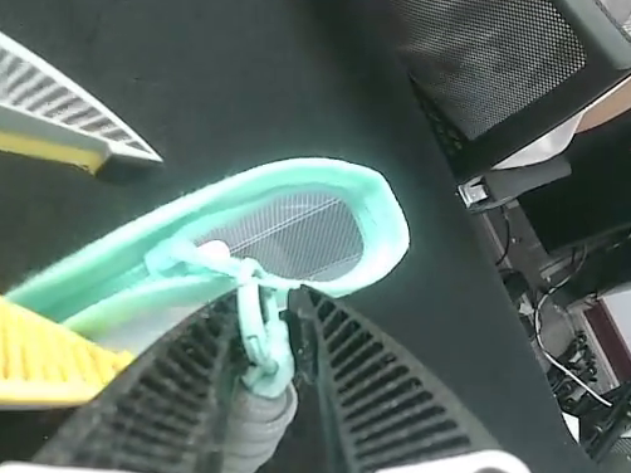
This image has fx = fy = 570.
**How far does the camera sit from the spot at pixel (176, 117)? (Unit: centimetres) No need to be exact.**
It's 41 centimetres away.

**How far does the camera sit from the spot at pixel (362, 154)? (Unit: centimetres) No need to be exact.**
It's 49 centimetres away.

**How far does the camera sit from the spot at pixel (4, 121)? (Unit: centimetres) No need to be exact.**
It's 14 centimetres away.

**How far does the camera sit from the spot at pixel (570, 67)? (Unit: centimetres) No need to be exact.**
It's 59 centimetres away.

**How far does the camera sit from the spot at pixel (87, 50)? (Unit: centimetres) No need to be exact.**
It's 39 centimetres away.

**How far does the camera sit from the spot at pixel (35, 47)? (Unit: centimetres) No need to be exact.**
It's 37 centimetres away.

